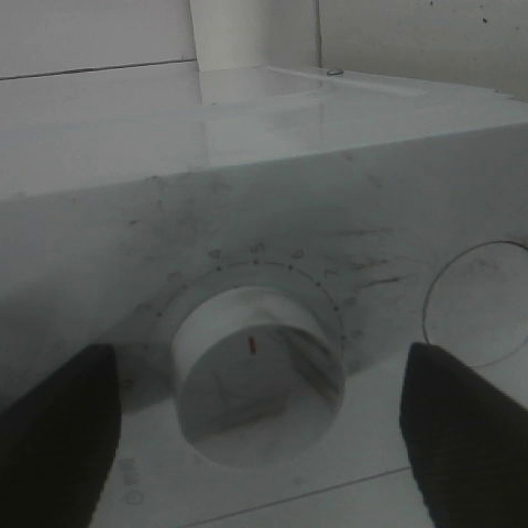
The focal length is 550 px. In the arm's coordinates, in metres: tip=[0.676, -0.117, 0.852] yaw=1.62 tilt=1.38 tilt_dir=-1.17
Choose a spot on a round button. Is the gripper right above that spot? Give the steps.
Round button: pixel (485, 301)
Where the gripper would land: (256, 385)
Offset right in the image: about -0.012 m (measured parallel to the ground, though from here the point appears right of the landing spot)
Offset up in the image: about 0.001 m
Image right, in the arm's axes = (cos(yaw), sin(yaw)) = (cos(1.62), sin(1.62)) = (-0.049, 0.999)
Image up, in the arm's axes = (-sin(yaw), cos(yaw)) = (-0.999, -0.049)
Move = offset right * image right + offset up * image up = -0.012 * (-0.049, 0.999) + 0.001 * (-0.999, -0.049) = (0.000, -0.012) m
New position = tip + move = (0.676, -0.117) + (0.000, -0.012) = (0.676, -0.129) m
Length of the move = sqrt(0.000^2 + (-0.012)^2) = 0.012 m
Lined up (within 0.02 m)? 0.012 < 0.02, so yes
